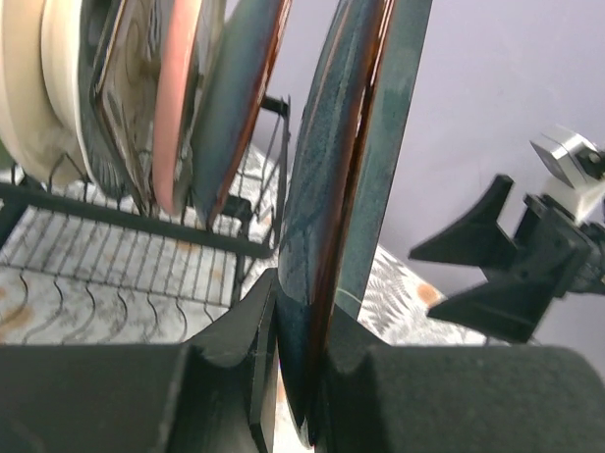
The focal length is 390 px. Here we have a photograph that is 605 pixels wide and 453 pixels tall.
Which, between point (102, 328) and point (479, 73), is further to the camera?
point (479, 73)

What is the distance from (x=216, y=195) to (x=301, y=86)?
0.469 metres

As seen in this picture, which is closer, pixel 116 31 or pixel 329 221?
pixel 329 221

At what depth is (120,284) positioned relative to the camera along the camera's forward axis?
1.571 feet

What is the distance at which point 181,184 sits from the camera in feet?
0.847

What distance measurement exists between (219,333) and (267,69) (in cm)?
16.9

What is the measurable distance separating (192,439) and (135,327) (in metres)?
0.469

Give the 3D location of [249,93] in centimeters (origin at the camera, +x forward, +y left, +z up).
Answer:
(21.5, 2.9, 7.4)

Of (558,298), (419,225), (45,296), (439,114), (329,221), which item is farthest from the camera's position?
(419,225)

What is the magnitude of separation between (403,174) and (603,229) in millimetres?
350

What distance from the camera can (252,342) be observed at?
7.9 cm

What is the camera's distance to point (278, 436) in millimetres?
445

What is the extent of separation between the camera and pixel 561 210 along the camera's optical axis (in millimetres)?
315

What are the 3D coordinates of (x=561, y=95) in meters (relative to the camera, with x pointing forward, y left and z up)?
(0.484, -0.323, 0.164)

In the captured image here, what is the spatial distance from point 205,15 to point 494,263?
338 mm

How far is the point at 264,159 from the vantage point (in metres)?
0.725

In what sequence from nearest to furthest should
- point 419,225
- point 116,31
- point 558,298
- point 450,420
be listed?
point 450,420, point 116,31, point 558,298, point 419,225

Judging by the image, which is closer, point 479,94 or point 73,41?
point 73,41

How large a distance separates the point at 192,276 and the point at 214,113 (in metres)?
0.340

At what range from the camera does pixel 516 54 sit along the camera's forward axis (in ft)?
1.600

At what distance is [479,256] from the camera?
1.296ft

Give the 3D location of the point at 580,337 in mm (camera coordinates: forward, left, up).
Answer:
(649, -471, -188)

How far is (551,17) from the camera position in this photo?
1.479ft
